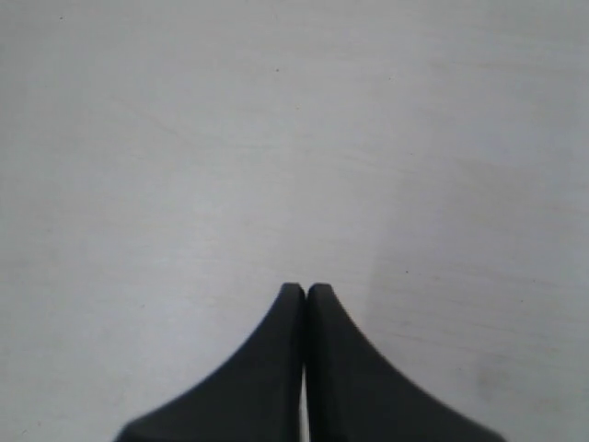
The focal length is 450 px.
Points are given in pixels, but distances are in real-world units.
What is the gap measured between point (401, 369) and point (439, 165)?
0.108m

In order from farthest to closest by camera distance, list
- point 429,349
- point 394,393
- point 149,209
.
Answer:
point 149,209
point 429,349
point 394,393

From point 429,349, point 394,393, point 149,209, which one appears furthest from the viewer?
point 149,209

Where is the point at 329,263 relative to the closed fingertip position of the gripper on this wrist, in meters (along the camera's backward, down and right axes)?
(-0.119, -0.002, 0.018)

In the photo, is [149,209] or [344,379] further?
[149,209]

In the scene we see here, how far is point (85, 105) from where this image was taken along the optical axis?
10.36 inches

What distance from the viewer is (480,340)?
229 mm

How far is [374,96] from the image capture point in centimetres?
25.7

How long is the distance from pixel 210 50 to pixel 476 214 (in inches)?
6.92

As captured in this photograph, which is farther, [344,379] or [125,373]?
[125,373]

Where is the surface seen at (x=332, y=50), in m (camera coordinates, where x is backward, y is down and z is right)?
(-0.264, -0.088, 0.023)

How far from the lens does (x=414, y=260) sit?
23.8 cm

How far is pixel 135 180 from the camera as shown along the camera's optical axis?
0.829ft

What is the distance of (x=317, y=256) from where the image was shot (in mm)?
240

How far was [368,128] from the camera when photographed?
9.99 inches

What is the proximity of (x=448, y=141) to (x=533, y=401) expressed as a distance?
0.449ft

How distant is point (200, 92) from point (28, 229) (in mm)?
120

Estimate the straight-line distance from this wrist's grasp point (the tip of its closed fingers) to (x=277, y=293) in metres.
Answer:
0.119

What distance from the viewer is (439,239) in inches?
9.43

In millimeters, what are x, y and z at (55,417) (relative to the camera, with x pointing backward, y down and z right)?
(-229, 108, -119)

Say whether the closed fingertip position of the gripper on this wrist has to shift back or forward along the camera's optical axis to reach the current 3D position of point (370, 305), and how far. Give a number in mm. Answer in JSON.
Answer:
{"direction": "forward", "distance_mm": 114}

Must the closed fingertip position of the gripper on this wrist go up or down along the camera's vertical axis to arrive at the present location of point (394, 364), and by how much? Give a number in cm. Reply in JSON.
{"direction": "down", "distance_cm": 4.7}

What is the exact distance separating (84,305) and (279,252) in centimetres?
10.6

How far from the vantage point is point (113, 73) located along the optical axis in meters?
0.267

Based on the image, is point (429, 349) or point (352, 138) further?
point (352, 138)

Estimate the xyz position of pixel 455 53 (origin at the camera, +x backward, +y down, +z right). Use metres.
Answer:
(-0.261, -0.085, 0.092)

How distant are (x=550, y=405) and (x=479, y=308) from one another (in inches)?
2.16
